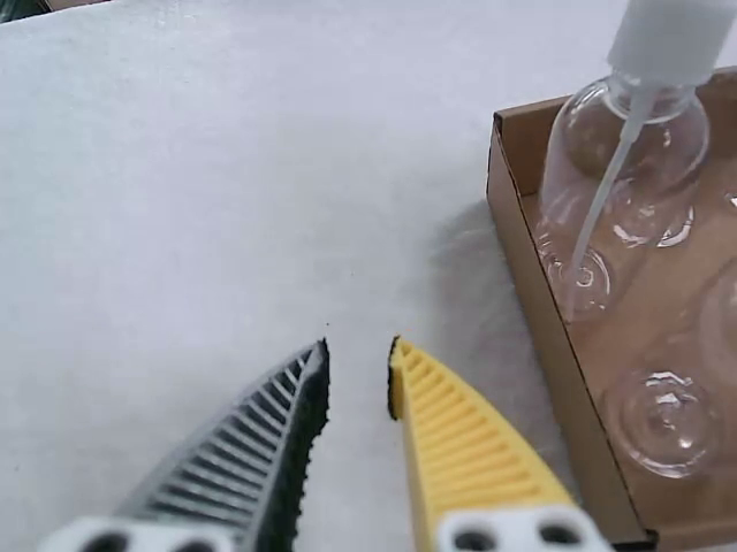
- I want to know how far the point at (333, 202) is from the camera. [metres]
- 0.288 metres.
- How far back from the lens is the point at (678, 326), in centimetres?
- 24.7 centimetres.
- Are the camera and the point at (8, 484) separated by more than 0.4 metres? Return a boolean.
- False
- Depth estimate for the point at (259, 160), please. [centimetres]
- 31.0 centimetres.
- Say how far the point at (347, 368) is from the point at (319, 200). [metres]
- 0.098 metres.
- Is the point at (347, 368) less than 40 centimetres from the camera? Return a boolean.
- True
